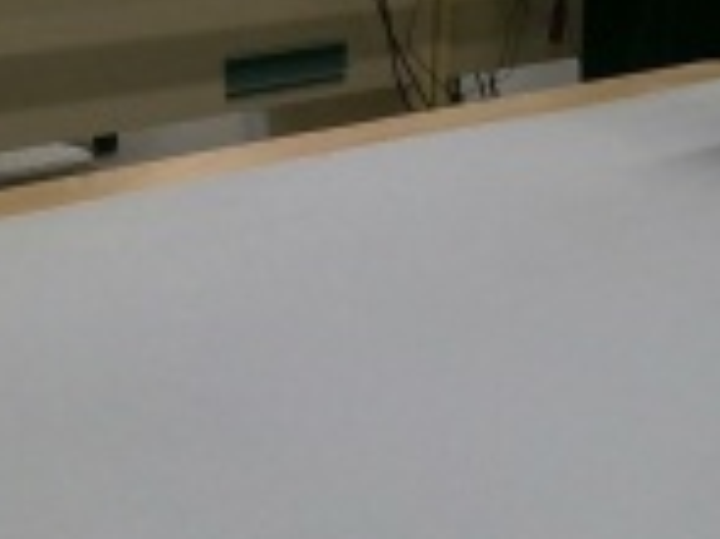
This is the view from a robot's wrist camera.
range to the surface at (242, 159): 0.586 m
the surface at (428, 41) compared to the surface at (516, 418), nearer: the surface at (516, 418)
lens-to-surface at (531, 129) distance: 0.568 m
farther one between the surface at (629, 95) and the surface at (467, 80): the surface at (467, 80)
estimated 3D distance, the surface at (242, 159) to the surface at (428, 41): 1.250 m
